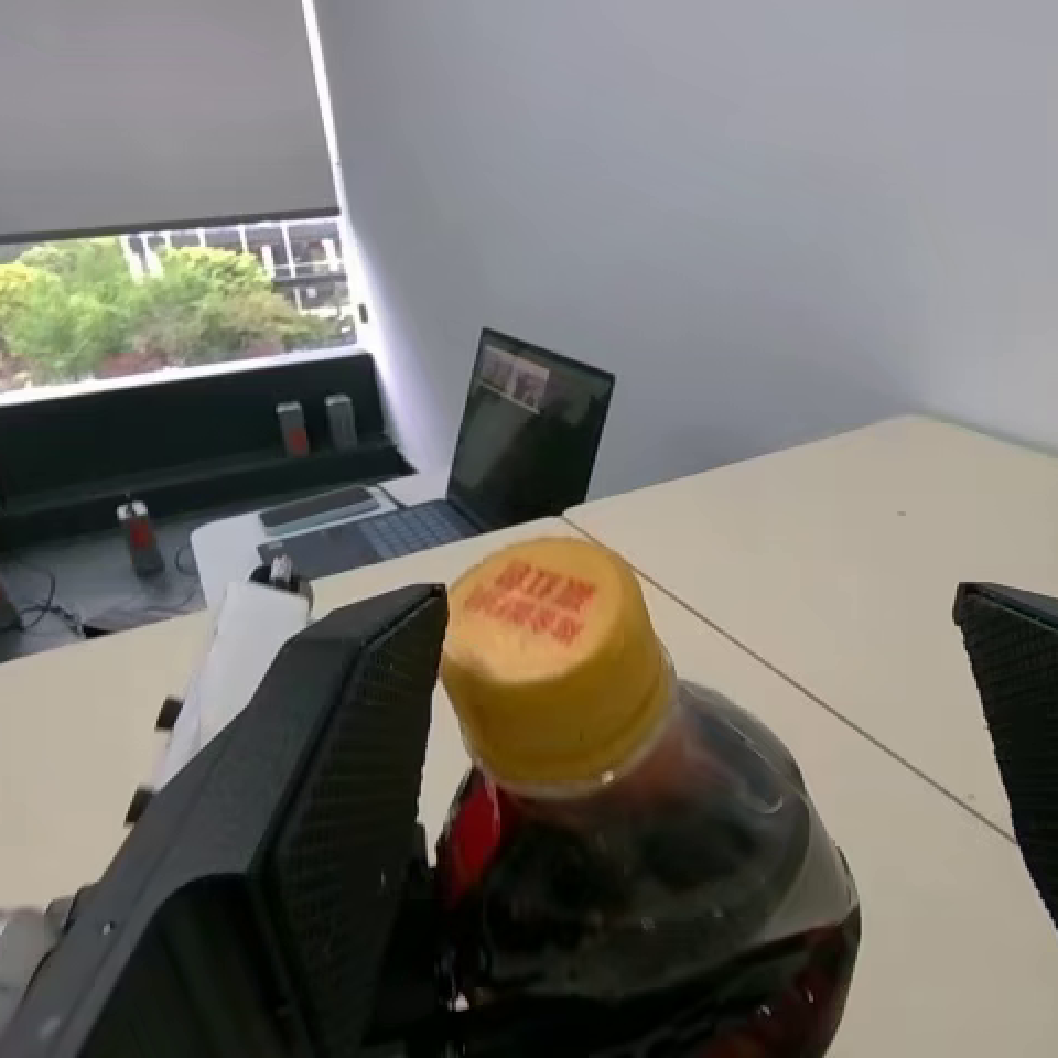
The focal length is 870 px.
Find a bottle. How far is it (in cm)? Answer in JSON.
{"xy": [646, 880], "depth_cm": 9.7}
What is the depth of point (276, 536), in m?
0.91
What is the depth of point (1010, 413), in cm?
69.8
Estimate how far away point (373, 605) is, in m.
0.09
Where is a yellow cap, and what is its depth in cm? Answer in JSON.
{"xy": [558, 684], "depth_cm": 8.7}
